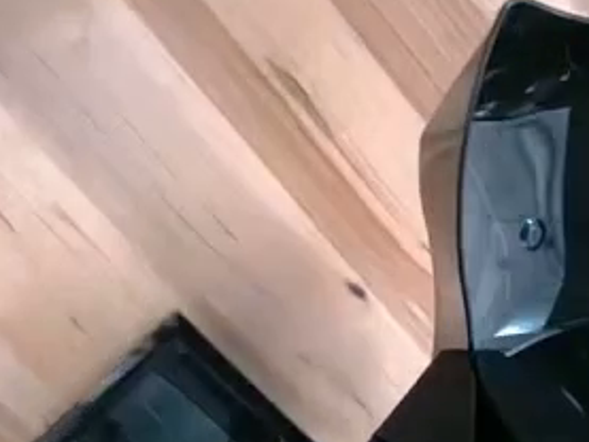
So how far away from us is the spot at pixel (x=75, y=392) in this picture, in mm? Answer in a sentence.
The range from the camera to the spot at pixel (x=75, y=392) is 203 mm.
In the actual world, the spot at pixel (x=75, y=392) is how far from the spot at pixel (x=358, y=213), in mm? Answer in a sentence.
The distance separating the spot at pixel (x=75, y=392) and the spot at pixel (x=358, y=213) is roughly 94 mm.
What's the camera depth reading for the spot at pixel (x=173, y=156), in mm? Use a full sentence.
The camera's distance to the spot at pixel (x=173, y=156) comes out to 196 mm.
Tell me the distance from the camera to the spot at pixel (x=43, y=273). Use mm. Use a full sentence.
The camera's distance to the spot at pixel (x=43, y=273) comes out to 200 mm.
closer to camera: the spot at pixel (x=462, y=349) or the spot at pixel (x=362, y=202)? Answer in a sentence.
Measured from the camera, the closer of the spot at pixel (x=462, y=349) and the spot at pixel (x=362, y=202) is the spot at pixel (x=462, y=349).
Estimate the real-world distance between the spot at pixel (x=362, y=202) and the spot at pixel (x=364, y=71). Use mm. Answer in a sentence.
Taking depth into account, the spot at pixel (x=362, y=202) and the spot at pixel (x=364, y=71) are 37 mm apart.
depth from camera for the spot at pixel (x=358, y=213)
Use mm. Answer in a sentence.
Looking through the camera, the spot at pixel (x=358, y=213) is about 197 mm away.
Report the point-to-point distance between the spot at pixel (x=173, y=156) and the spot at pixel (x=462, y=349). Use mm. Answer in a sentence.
A string stretched from the spot at pixel (x=173, y=156) to the spot at pixel (x=462, y=349) would measure 116 mm.
